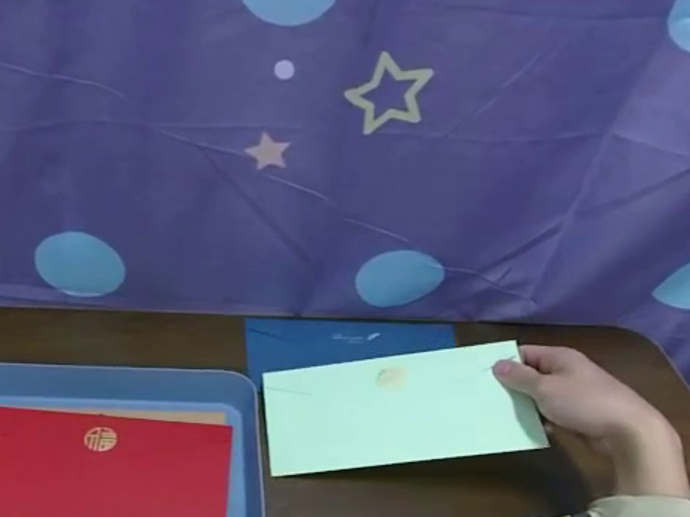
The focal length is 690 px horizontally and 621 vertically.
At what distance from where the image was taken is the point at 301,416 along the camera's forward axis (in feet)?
1.897

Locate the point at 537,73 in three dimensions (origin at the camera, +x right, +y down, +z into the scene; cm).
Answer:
(13.9, -14.9, 57.5)

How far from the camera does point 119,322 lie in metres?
0.681

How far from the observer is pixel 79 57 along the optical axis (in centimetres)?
51.0

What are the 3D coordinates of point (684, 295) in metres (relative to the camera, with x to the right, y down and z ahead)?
(0.342, 0.047, 0.766)

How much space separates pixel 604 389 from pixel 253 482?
27.1cm

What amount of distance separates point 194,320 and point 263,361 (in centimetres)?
10.1

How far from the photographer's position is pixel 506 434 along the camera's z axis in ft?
1.845

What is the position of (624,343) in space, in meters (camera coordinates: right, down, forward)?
(0.308, 0.109, 0.817)

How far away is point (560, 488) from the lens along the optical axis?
594mm

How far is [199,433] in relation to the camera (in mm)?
548

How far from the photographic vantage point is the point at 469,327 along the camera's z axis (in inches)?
32.38

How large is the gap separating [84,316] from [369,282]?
28.9 centimetres

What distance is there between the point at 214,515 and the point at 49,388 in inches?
7.24

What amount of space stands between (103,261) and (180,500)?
10.66 inches

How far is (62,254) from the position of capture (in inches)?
24.67

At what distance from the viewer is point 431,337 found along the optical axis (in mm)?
747
